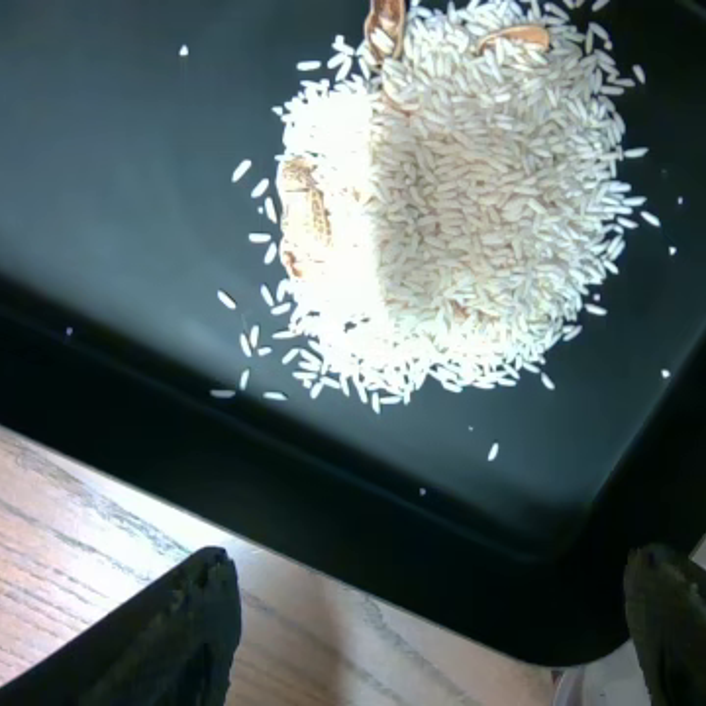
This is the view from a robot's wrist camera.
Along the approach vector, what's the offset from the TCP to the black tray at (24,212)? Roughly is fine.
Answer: 10 cm.
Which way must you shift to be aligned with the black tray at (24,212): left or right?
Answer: Left.
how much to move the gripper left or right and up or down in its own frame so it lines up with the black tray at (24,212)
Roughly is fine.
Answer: Left by 11 cm and up by 3 cm.
